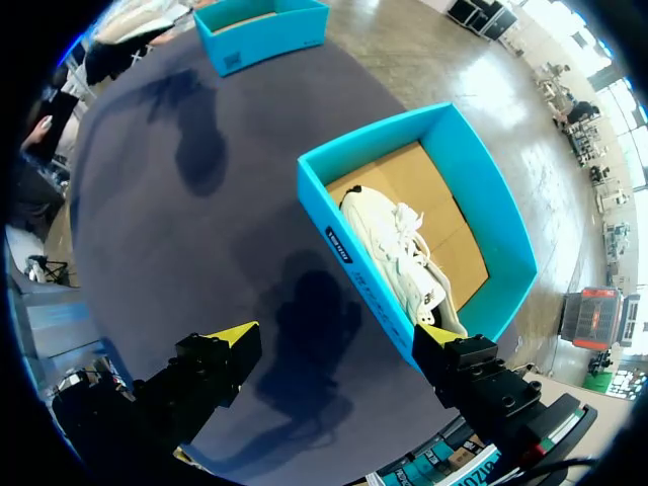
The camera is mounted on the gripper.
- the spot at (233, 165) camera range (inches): 13.3
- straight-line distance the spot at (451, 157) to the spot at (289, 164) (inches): 12.3
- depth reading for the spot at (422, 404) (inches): 14.4
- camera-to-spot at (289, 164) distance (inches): 14.0
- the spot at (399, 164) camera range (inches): 15.2
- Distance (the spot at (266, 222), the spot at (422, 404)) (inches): 20.1
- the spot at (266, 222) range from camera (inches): 13.5
